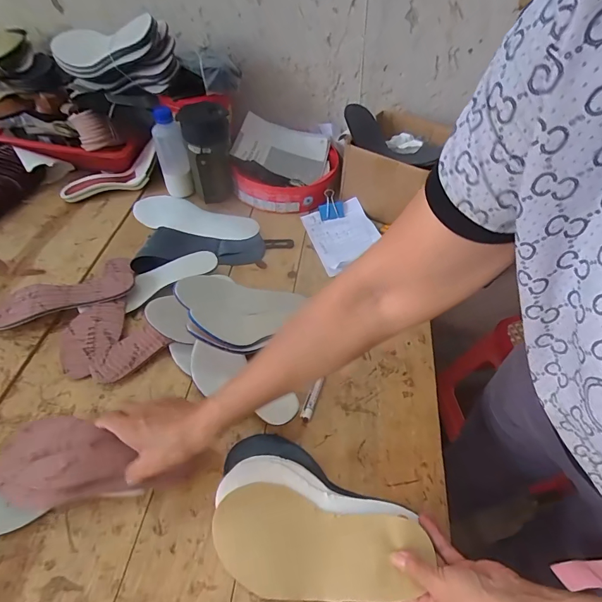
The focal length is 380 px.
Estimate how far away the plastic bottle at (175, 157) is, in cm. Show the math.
Endpoints: (160, 105), (183, 198)
Real size ≈ 19.1 cm
Apparent size = √((183 - 160)² + (198 - 105)²) = 96 px
Distance = focal length · real size / apparent size = 380 · 19.1 / 96 = 75.6 cm
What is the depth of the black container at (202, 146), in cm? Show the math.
Endpoints: (198, 102), (225, 200)
Real size ≈ 20.0 cm
Apparent size = √((225 - 198)² + (200 - 102)²) = 102 px
Distance = focal length · real size / apparent size = 380 · 20.0 / 102 = 74.5 cm
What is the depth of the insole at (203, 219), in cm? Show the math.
Endpoints: (132, 208), (259, 228)
Real size ≈ 26.4 cm
Apparent size = √((259 - 132)² + (228 - 208)²) = 129 px
Distance = focal length · real size / apparent size = 380 · 26.4 / 129 = 77.8 cm
